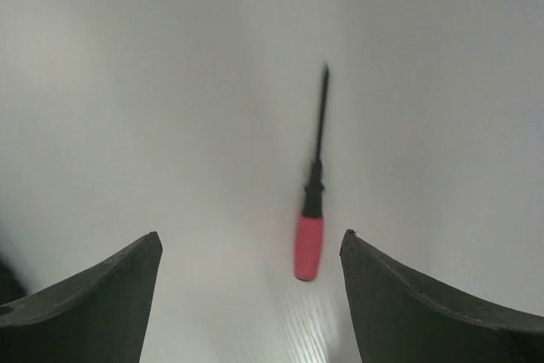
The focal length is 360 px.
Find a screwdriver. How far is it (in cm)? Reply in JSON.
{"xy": [311, 222], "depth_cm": 27.9}
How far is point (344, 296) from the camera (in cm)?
31.6
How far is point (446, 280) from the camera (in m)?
0.30
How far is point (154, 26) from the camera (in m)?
0.25
